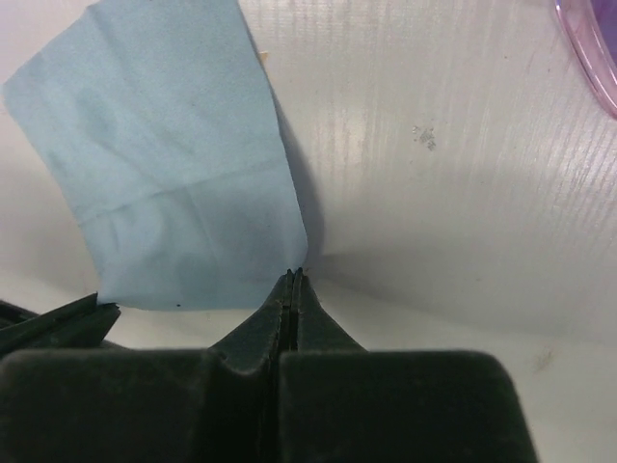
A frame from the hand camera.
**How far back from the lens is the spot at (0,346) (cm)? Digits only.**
15.0

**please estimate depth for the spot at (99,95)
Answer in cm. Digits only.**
15.9

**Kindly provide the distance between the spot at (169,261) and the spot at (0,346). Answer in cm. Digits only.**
7.3

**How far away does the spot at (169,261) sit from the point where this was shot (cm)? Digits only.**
18.6

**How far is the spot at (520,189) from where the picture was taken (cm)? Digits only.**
11.5

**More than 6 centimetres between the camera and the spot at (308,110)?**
yep

